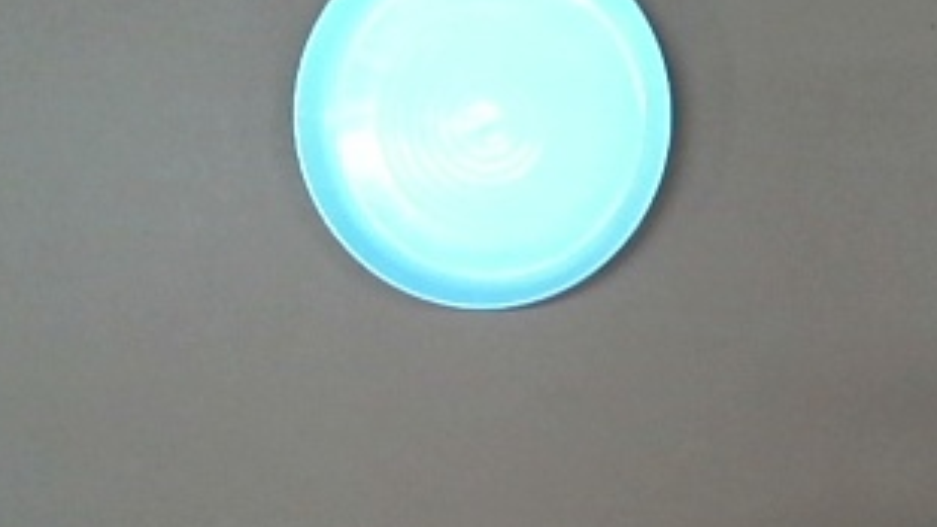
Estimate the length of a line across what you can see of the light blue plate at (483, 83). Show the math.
Actual span ≈ 18.3 cm
Edges: (295, 115), (668, 115)
Apparent span = 668 - 295 = 373 px
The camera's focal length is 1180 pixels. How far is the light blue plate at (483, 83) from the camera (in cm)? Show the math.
Depth = focal length × actual span / apparent span = 1180 × 18.3 / 373 = 57.9 cm
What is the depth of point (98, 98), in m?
0.596
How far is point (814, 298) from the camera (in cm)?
58.8
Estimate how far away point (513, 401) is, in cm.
60.3
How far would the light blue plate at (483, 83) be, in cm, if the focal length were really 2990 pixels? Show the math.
Depth = focal length × actual span / apparent span = 2990 × 18.3 / 373 = 146.7 cm
